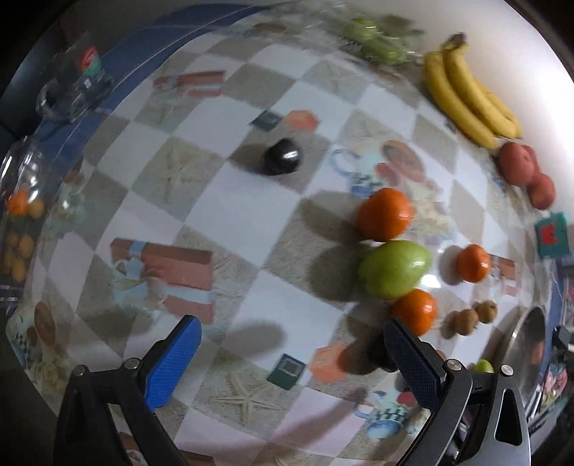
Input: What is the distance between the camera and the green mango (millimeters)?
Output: 114
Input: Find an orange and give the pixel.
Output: [416, 311]
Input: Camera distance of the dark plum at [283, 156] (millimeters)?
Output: 135
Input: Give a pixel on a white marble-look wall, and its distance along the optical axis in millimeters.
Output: no white marble-look wall in this image
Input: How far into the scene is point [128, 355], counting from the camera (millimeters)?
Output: 111
